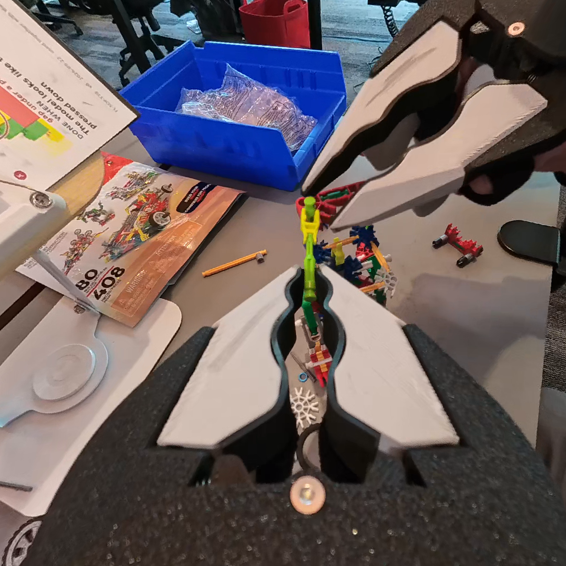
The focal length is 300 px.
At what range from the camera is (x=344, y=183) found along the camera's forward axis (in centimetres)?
45.6

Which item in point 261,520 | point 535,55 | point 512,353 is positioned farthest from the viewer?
point 512,353

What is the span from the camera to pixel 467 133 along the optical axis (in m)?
0.129

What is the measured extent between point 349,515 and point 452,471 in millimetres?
23

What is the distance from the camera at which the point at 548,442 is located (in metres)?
0.292

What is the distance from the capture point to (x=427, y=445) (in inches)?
2.29

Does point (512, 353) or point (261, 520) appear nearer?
point (261, 520)

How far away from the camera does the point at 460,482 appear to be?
0.168ft

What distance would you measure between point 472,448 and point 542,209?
1.531 ft

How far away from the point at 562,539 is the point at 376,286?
140 millimetres

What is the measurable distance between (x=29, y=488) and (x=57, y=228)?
0.773ft

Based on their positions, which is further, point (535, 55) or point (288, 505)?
point (535, 55)

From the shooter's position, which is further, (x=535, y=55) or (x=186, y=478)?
(x=535, y=55)

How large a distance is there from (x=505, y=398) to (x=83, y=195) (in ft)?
1.346

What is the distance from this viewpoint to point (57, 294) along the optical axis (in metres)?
0.425

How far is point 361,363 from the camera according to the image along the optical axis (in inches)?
3.11

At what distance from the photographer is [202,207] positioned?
453mm

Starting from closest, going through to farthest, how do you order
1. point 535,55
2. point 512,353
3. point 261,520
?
point 261,520 < point 535,55 < point 512,353

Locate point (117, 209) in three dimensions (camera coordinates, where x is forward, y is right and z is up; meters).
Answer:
(0.493, -0.243, 0.108)

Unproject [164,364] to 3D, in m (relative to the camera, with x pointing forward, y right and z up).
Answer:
(0.084, -0.031, -0.022)

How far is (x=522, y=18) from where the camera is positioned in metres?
0.126

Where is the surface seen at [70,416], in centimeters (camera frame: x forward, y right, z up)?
(32.3, -21.1, -13.6)

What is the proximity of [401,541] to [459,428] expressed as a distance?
0.094 ft
